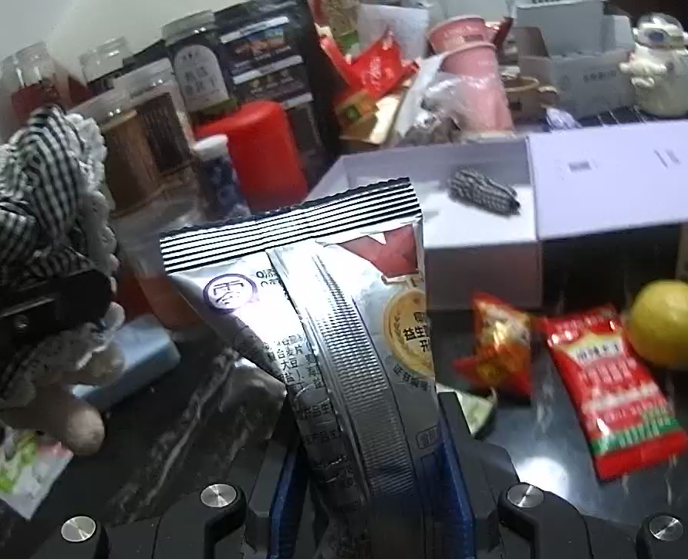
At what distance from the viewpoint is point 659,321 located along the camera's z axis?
23.4 cm

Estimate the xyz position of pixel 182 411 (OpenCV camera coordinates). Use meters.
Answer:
(-0.126, 0.102, 0.345)

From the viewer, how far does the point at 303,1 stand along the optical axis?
0.506 metres

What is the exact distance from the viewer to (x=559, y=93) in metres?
0.626

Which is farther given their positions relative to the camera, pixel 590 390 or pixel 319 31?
pixel 319 31

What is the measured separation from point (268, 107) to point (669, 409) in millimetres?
444

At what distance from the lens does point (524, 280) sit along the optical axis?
12.97 inches

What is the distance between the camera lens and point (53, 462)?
1.056ft

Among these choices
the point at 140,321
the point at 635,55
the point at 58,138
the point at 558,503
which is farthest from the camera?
the point at 635,55

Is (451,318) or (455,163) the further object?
(455,163)

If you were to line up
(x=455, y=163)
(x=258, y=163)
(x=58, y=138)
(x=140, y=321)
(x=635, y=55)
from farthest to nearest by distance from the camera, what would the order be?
(x=635, y=55), (x=455, y=163), (x=258, y=163), (x=140, y=321), (x=58, y=138)

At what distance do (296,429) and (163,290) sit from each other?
32.7 centimetres

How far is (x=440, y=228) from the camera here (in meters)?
0.470

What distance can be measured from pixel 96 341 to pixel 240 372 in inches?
8.59

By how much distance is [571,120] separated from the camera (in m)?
0.560

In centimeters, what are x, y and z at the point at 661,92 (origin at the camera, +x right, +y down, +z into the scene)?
(48.1, -28.9, 56.7)

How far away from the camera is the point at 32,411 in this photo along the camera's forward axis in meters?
0.139

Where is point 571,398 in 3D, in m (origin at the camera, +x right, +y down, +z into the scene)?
(0.139, 0.073, 0.261)

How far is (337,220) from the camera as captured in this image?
0.117 metres

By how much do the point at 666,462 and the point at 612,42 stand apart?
29.78 inches

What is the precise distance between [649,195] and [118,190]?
42.5 cm

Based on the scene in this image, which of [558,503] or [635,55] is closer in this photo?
[558,503]

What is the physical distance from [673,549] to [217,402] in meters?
0.332
